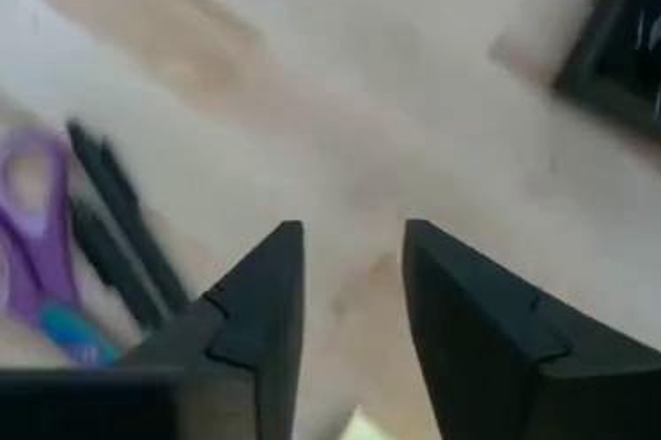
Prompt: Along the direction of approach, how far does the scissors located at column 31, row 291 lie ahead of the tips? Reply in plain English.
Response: 10.5 cm.

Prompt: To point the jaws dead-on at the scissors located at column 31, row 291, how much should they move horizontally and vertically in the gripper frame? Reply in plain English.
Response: The gripper should go 12.4 cm to the left and 8.1 cm down.

